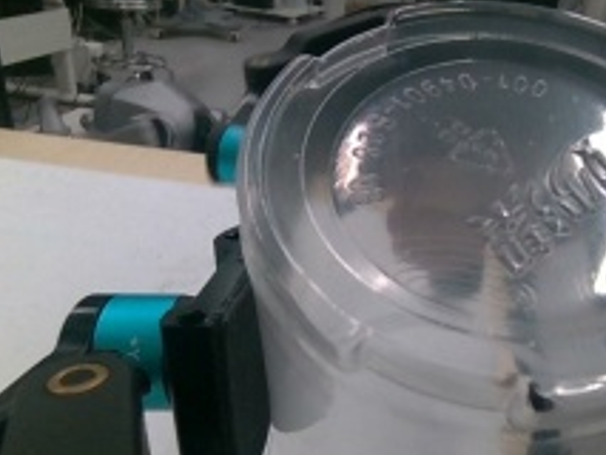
Point to the cup, then give the depth in centimetres. Answer: (507,271), 6.4 centimetres
How far does the camera sit from the spot at (27,95) in centimetres? Answer: 257.3 centimetres
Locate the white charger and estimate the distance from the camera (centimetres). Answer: No white charger in view, so I can't say.
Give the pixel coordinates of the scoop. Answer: This image doesn't seem to have a scoop in it.
Which has the larger depth value, the spot at (169,220) or the spot at (402,172)? Answer: the spot at (169,220)
